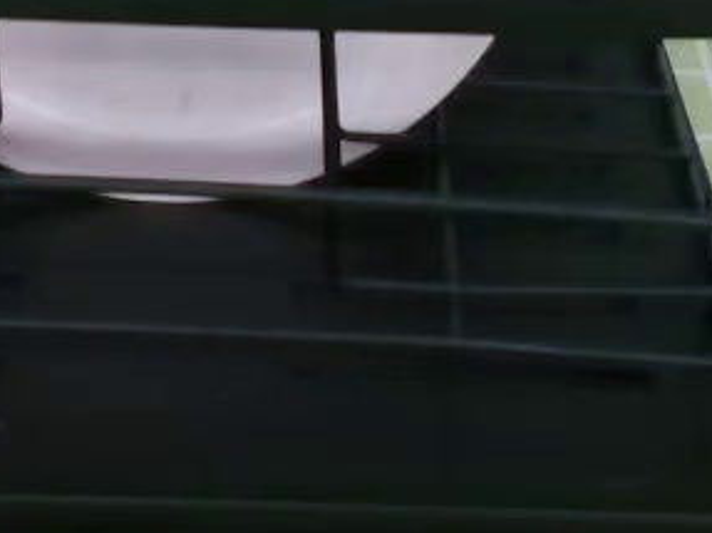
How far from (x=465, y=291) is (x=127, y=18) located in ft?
0.418

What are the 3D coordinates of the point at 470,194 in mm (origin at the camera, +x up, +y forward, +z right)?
(19, 402, 30)

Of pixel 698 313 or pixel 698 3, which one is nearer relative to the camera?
pixel 698 3

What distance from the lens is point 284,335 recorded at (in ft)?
1.155

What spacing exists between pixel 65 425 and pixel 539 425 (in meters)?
0.105

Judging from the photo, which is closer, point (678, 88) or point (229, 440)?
point (229, 440)

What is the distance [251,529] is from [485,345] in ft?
0.239

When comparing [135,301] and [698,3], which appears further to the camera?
[135,301]

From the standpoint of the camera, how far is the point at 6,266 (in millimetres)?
369

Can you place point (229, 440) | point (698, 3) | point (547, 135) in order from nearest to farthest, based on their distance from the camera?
point (698, 3) → point (229, 440) → point (547, 135)

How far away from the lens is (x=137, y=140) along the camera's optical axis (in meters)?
0.395

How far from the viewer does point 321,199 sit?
1.220ft

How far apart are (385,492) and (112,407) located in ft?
0.211

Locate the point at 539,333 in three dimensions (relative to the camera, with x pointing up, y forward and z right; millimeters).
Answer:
(-16, 362, 44)

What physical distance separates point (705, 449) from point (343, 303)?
91mm

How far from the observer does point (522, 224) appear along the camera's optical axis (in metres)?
0.394

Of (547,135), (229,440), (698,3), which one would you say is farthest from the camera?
(547,135)

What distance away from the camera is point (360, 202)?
376 millimetres

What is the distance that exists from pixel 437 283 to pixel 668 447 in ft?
0.231

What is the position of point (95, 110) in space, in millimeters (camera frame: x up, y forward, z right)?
(41, 393, -68)

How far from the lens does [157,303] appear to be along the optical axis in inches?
14.28

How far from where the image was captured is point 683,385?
1.149ft

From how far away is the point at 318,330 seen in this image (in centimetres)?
36.0
